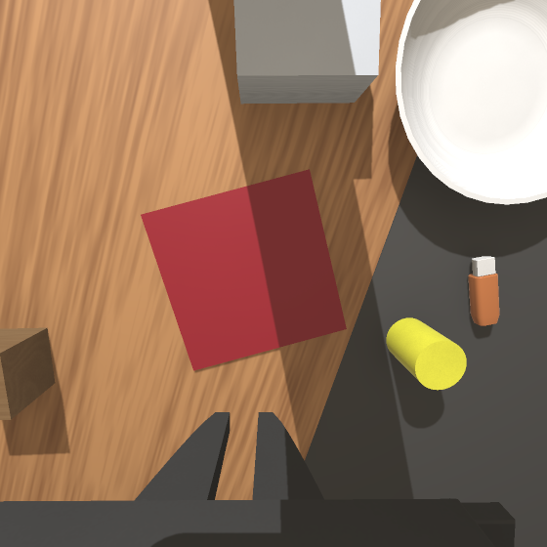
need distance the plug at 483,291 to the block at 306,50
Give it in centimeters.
Approx. 18.0 centimeters.
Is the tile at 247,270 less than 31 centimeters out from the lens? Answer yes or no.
Yes.
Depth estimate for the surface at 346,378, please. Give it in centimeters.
Approx. 22.7 centimeters.
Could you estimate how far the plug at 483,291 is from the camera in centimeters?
Approx. 20.8 centimeters.
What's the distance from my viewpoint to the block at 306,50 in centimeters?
Approx. 15.2 centimeters.
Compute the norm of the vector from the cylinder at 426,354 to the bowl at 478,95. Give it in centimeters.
Approx. 16.0 centimeters.
